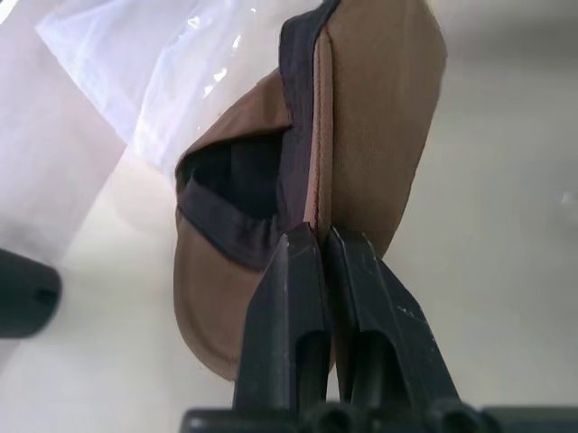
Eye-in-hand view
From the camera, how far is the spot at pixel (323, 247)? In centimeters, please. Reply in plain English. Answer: From the lens, the spot at pixel (323, 247) is about 9.1 cm away.
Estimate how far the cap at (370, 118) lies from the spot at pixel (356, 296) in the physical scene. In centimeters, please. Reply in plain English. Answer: Going straight from the spot at pixel (356, 296) to the cap at (370, 118) covers 5.5 cm.
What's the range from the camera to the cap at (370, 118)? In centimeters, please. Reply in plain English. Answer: Measured from the camera, the cap at (370, 118) is 10.0 cm away.
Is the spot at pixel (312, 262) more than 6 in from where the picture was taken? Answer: no
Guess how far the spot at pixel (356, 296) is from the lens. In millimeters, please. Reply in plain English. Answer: The spot at pixel (356, 296) sits 66 mm from the camera.
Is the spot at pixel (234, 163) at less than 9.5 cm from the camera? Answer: no
